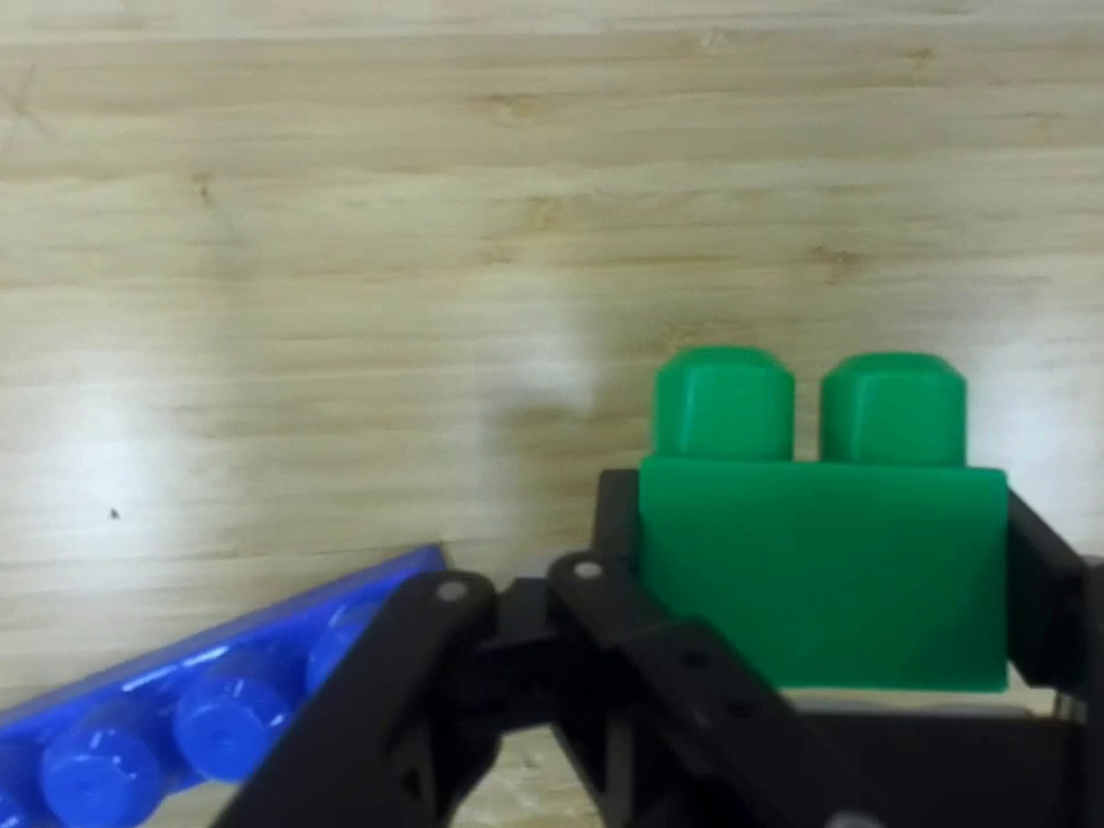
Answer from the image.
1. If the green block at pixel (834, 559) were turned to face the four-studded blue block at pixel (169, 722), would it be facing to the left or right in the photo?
left
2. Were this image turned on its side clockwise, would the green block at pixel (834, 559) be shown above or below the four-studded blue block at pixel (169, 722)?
below
